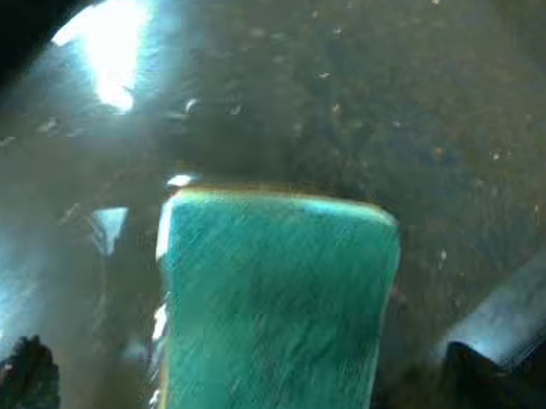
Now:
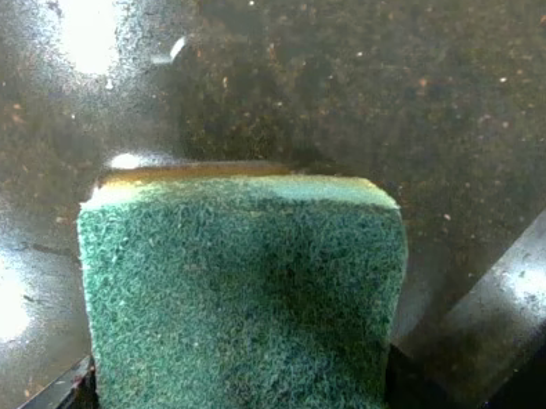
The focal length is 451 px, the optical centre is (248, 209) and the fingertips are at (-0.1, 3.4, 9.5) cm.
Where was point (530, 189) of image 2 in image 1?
[509, 244]
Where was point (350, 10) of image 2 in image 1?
[392, 92]
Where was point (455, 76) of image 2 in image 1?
[462, 150]
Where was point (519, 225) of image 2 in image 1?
[499, 271]
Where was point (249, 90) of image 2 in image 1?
[314, 137]
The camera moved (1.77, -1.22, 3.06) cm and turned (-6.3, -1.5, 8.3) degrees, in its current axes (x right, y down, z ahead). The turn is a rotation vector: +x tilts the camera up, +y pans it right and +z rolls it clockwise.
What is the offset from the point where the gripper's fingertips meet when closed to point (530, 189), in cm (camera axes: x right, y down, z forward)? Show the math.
In image 1: (509, 244)
Lens distortion: small
Without the rotation = (509, 244) rotated by (6.3, 1.5, -8.3) degrees = (524, 155)
Shift in y = 155 - 189 = -34 px
Pixels from centre = 155 - 209 = -54 px
Depth = (focal length * move down - pixels from centre * move ahead) / shift = (451 * (-1.22) - (-54) * 3.06) / (-34) = (-550.22 - (-165.24)) / (-34) = -384.98 / (-34) = 11.3 cm
Right of the camera = (x - centre x) * depth / focal length = (530 - 248) * 11.3 / 451 = 7.1 cm
Down from the camera = (y - centre y) * depth / focal length = (189 - 209) * 11.3 / 451 = -0.5 cm
Offset = (right, down, depth) - fingertips = (7.1, -0.5, 11.3) - (-0.1, 3.4, 9.5) = (7.2, -3.9, 1.8) cm
Between the fingers? no
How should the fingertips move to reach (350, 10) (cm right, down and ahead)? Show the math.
In image 1: (392, 92)
Lens distortion: small
Without the rotation = (392, 92) rotated by (6.3, 1.5, -8.3) degrees = (388, 14)
Shift in x = 388 - 350 = 38 px
Pixels from centre = 388 - 248 = 140 px
Depth = (focal length * move right - pixels from centre * move ahead) / shift = (451 * 1.77 - 140 * 3.06) / 38 = (798.27 - 428.4) / 38 = 369.87 / 38 = 9.7 cm
Right of the camera = (x - centre x) * depth / focal length = (350 - 248) * 9.7 / 451 = 2.2 cm
Down from the camera = (y - centre y) * depth / focal length = (10 - 209) * 9.7 / 451 = -4.3 cm
Offset = (right, down, depth) - fingertips = (2.2, -4.3, 9.7) - (-0.1, 3.4, 9.5) = (2.3, -7.7, 0.2) cm
Between the fingers? no
